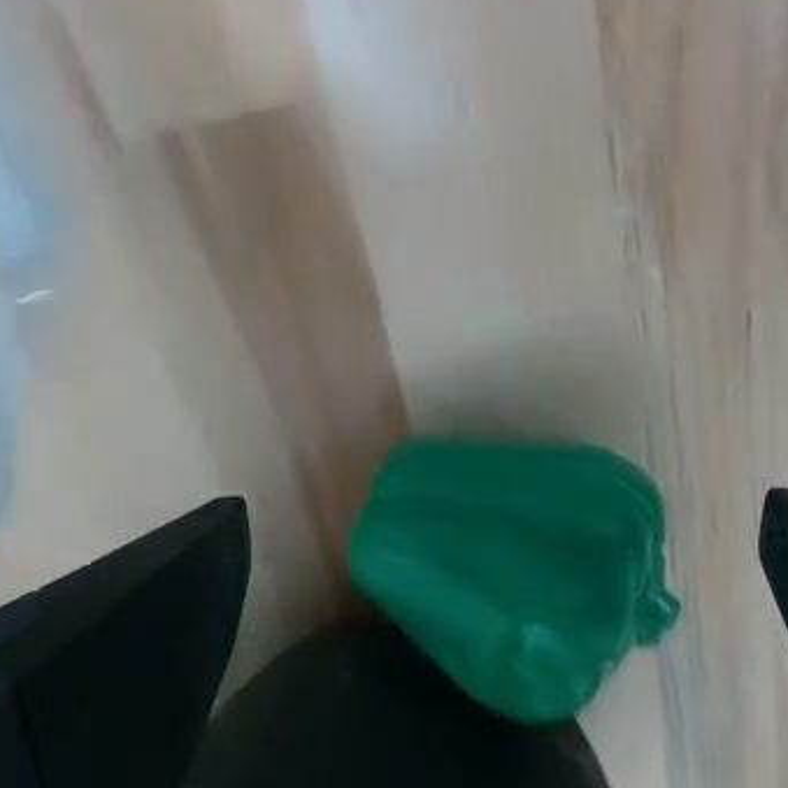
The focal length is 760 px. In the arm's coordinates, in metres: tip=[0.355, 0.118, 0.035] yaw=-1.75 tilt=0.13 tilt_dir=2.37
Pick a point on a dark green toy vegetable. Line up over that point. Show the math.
Dark green toy vegetable: at (507, 579)
Where the gripper would land: (501, 454)
Offset right in the picture ≈ 0.002 m
Offset up in the picture ≈ -0.014 m
Picture right, in the arm's axes = (cos(yaw), sin(yaw)) = (cos(-1.75), sin(-1.75)) = (-0.178, -0.984)
Picture up, in the arm's axes = (-sin(yaw), cos(yaw)) = (0.984, -0.178)
Move = offset right × picture right + offset up × picture up = 0.002 × (-0.178, -0.984) + (-0.014) × (0.984, -0.178) = (-0.014, 0.001) m
Target = tip + move = (0.355, 0.118) + (-0.014, 0.001) = (0.341, 0.119) m
Length of the move = √((-0.014)² + 0.001²) = 0.014 m
Lined up to begin with (within 0.02 m)? 0.014 < 0.02, so yes
